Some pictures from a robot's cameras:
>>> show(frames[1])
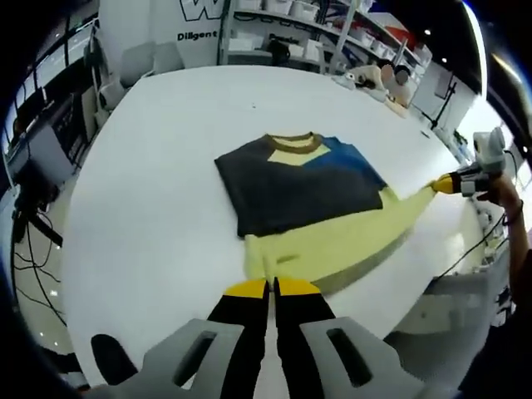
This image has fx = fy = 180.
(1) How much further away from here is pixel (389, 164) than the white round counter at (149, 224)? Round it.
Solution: 8 inches
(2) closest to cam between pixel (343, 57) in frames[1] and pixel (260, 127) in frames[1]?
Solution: pixel (260, 127) in frames[1]
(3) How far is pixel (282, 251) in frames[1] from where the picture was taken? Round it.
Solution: 9 inches
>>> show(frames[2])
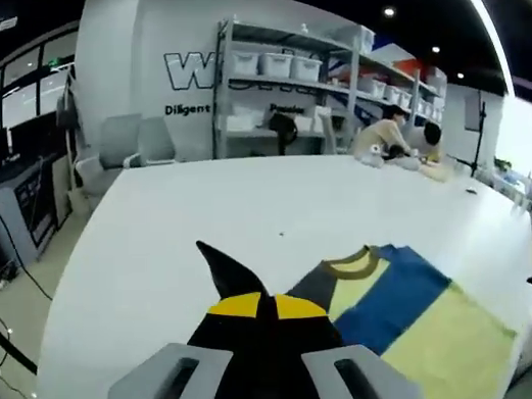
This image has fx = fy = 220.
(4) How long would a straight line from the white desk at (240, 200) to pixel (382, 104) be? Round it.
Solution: 117 inches
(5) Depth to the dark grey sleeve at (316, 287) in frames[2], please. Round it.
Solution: 13 inches
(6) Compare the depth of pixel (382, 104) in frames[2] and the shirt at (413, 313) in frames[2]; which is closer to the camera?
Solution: the shirt at (413, 313) in frames[2]
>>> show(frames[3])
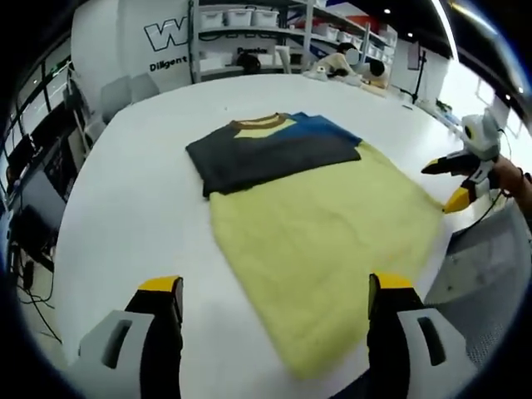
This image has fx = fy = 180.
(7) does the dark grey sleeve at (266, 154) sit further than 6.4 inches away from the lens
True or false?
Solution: true
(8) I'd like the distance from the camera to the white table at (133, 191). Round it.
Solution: 9 inches
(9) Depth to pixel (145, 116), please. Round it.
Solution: 18 inches
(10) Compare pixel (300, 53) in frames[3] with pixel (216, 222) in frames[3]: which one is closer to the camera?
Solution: pixel (216, 222) in frames[3]
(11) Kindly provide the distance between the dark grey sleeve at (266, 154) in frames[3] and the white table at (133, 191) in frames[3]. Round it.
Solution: 9 inches
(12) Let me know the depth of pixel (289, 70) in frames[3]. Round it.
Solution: 55 inches
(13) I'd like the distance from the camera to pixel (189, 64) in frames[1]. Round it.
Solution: 65 inches
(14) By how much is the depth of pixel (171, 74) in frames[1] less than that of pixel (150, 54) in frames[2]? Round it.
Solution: 44 inches
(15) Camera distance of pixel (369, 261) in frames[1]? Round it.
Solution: 9 inches
